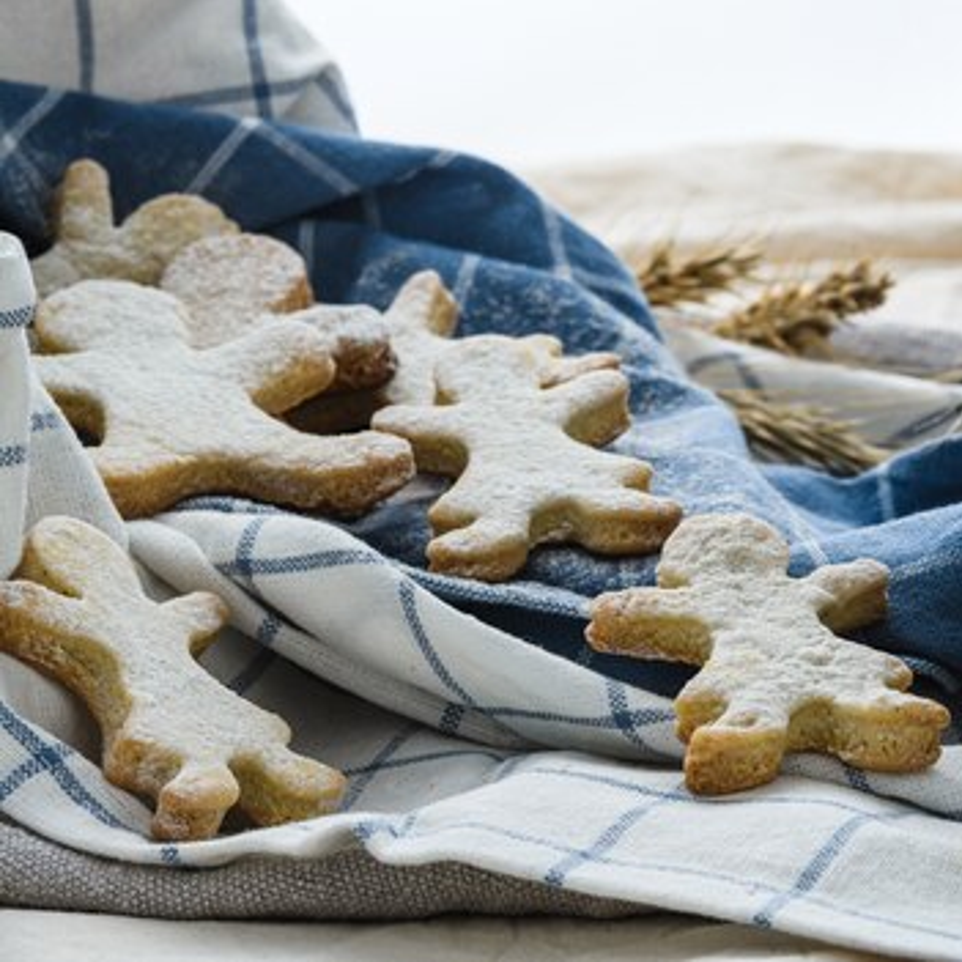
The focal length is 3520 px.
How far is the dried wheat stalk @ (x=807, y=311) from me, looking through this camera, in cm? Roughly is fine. 87 cm
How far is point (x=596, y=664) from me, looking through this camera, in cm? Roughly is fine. 63 cm
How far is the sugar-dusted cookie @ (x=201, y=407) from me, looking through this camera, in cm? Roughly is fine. 67 cm
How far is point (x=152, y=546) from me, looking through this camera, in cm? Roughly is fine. 64 cm
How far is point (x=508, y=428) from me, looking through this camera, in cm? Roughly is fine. 68 cm
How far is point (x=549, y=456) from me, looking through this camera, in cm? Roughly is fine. 67 cm
